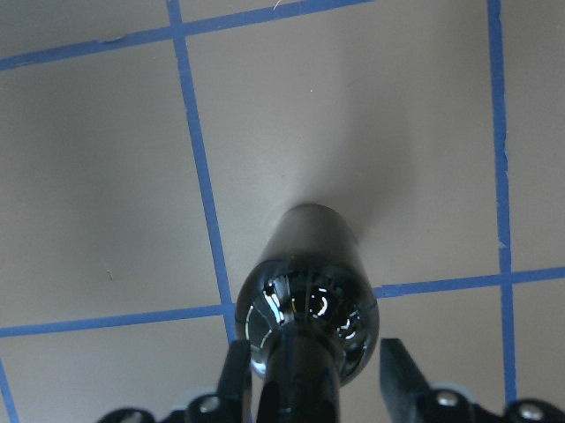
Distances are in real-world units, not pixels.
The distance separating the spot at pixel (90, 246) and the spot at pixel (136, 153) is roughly 0.10 m.
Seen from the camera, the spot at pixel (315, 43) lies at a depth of 0.32 m.
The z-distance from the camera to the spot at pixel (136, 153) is 0.35 m.
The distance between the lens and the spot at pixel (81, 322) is 0.38 m.
